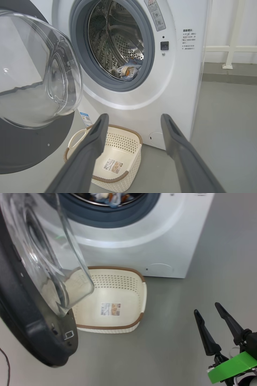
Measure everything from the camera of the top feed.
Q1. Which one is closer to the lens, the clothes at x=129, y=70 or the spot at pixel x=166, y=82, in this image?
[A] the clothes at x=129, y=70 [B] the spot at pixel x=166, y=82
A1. [B] the spot at pixel x=166, y=82

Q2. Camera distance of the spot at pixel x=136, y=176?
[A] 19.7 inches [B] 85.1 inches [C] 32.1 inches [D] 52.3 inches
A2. [A] 19.7 inches

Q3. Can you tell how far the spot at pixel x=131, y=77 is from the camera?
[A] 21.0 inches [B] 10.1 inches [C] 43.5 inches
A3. [A] 21.0 inches

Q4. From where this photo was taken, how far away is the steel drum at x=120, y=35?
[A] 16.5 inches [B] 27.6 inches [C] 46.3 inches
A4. [B] 27.6 inches

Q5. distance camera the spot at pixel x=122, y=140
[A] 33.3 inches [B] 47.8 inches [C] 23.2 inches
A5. [C] 23.2 inches

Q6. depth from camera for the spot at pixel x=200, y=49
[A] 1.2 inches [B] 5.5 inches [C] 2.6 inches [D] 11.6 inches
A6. [D] 11.6 inches

